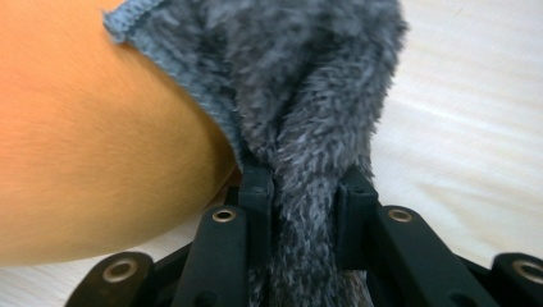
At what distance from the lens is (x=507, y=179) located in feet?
0.479

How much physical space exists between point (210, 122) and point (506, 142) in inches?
6.44

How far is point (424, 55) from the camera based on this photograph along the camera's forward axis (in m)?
0.173

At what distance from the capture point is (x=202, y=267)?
5.2cm

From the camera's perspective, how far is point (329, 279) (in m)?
0.078

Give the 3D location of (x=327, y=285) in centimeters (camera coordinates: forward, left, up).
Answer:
(7.8, -1.6, -3.7)

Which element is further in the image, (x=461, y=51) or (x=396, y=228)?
(x=461, y=51)

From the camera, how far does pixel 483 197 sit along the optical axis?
0.468ft

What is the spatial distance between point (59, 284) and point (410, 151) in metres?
0.186

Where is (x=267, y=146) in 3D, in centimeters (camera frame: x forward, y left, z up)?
(8.4, 0.1, 0.2)

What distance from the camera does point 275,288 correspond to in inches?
3.06

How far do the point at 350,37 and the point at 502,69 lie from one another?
0.511 ft

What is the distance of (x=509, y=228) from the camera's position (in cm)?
13.8

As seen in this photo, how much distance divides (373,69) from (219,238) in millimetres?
59

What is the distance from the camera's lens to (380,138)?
15.4 cm

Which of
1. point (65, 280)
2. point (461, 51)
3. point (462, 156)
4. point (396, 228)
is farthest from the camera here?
point (461, 51)

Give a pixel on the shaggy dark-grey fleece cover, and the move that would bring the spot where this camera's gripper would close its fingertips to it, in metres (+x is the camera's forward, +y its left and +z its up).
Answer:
(307,77), offset (-0.033, -0.002, 0.028)

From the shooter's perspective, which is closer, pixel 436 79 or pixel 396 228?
pixel 396 228
